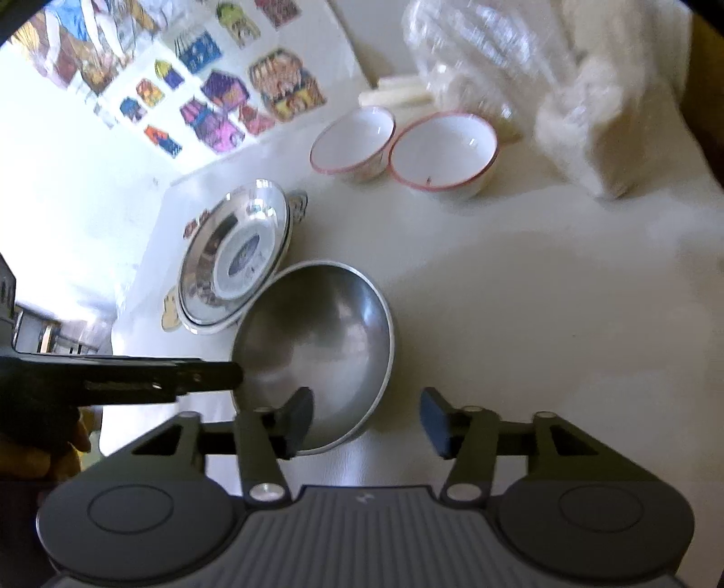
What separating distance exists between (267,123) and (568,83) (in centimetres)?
37.7

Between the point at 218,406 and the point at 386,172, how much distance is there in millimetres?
270

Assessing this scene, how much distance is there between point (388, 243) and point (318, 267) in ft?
0.285

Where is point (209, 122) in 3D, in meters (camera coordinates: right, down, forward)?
(-0.225, -0.275, 0.386)

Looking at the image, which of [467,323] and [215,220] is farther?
[215,220]

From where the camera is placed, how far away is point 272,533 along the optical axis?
0.144 ft

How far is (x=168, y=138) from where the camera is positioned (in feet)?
1.346

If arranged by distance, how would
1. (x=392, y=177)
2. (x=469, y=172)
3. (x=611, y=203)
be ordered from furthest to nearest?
1. (x=392, y=177)
2. (x=469, y=172)
3. (x=611, y=203)

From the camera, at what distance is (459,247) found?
0.235 metres

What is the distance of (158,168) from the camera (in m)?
0.478

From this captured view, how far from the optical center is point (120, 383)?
0.121m

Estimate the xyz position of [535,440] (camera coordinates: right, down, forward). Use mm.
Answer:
(43, 32, 73)

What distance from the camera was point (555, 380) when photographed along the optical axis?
0.175m

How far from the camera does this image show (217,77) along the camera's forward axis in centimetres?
30.9

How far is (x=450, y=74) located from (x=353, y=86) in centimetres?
15.8

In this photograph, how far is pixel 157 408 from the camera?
0.328 meters

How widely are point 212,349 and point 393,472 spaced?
218 millimetres

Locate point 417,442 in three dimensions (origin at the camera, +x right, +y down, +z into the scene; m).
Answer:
(0.033, 0.081, 0.199)

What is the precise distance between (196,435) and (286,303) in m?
0.139

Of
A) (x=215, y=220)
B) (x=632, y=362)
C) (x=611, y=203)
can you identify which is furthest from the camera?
(x=215, y=220)

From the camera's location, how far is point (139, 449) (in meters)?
0.063

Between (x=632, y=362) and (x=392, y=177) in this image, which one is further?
(x=392, y=177)
